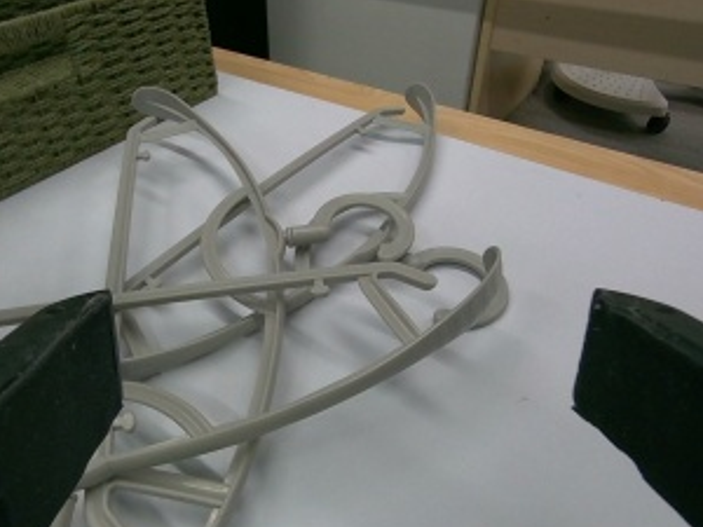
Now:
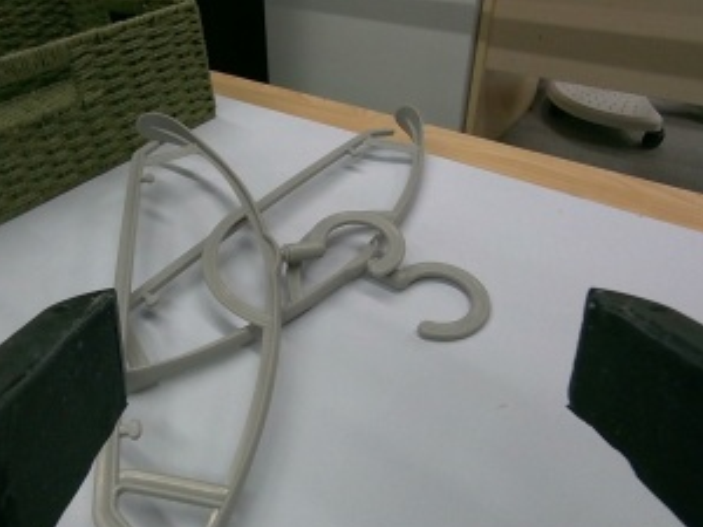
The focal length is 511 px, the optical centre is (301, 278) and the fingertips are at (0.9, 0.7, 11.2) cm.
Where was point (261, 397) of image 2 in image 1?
[263, 390]
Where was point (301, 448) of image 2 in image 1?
[306, 444]
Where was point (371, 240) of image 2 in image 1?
[382, 223]
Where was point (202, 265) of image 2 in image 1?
[202, 250]
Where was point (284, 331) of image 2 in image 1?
[289, 320]
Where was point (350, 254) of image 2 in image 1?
[359, 238]
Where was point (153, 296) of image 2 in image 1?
[155, 280]
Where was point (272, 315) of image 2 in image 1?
[275, 303]
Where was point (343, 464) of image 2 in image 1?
[352, 462]
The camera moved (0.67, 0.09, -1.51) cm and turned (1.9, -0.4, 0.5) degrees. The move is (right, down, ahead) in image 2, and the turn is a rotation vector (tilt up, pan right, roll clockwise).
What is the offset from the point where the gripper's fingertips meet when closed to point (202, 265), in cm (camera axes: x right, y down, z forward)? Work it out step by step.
In image 1: (202, 250)
Lens distortion: small
Corrected for the turn = (202, 250) rotated by (-1.9, 0.4, -0.5) degrees = (206, 268)
Disparity in x = 206 − 202 = 4 px, too small to triangulate
Estimated depth ≈ 34.5 cm
Right of the camera = (x − centre x) × depth ÷ focal length = (202 − 301) × 34.5 ÷ 511 = -6.7 cm
Down from the camera = (y − centre y) × depth ÷ focal length = (265 − 278) × 34.5 ÷ 511 = -0.9 cm
From the fingertips = (right, down, depth) − fingertips = (-6.7, -0.9, 34.5) − (0.9, 0.7, 11.2) = (-7.6, -1.6, 23.3) cm
Between the fingers? no
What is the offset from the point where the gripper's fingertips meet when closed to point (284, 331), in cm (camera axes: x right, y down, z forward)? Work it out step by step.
In image 1: (289, 320)
Lens distortion: small
Corrected for the turn = (289, 320) rotated by (-1.9, 0.4, -0.5) degrees = (293, 337)
Disparity in x = 293 − 284 = 9 px, too small to triangulate
Estimated depth ≈ 31.4 cm
Right of the camera = (x − centre x) × depth ÷ focal length = (284 − 301) × 31.4 ÷ 511 = -1.0 cm
Down from the camera = (y − centre y) × depth ÷ focal length = (331 − 278) × 31.4 ÷ 511 = 3.3 cm
From the fingertips = (right, down, depth) − fingertips = (-1.0, 3.3, 31.4) − (0.9, 0.7, 11.2) = (-1.9, 2.6, 20.2) cm
Between the fingers? no
